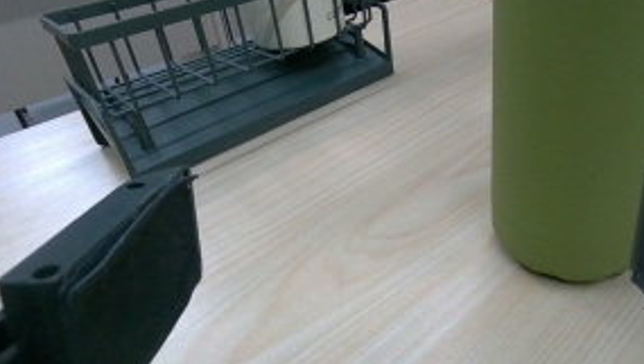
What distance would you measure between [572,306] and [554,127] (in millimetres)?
77

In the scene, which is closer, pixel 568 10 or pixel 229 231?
pixel 568 10

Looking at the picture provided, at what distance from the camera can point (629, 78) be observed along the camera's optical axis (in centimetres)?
14.4

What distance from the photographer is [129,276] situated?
7.7 centimetres

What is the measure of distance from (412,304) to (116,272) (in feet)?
0.517

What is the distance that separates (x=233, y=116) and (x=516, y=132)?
23.2 centimetres

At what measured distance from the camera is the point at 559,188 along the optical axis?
17.5 centimetres

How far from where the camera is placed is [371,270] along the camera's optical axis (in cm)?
23.2

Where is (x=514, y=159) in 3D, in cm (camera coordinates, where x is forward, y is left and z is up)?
(18.6, -7.6, 0.9)

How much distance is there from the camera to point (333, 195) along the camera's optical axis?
288 mm

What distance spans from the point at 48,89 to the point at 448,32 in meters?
1.370

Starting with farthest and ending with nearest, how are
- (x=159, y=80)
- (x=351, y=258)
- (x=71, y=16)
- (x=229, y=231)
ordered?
(x=159, y=80) > (x=71, y=16) > (x=229, y=231) > (x=351, y=258)

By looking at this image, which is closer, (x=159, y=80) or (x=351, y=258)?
(x=351, y=258)

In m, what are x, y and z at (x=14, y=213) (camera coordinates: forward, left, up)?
(0.336, 0.194, -0.019)

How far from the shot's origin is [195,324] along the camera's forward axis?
0.736 ft

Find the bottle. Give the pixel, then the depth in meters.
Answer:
(593, 71), 0.146 meters

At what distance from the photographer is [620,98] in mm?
149

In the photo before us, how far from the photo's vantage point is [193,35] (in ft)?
5.601
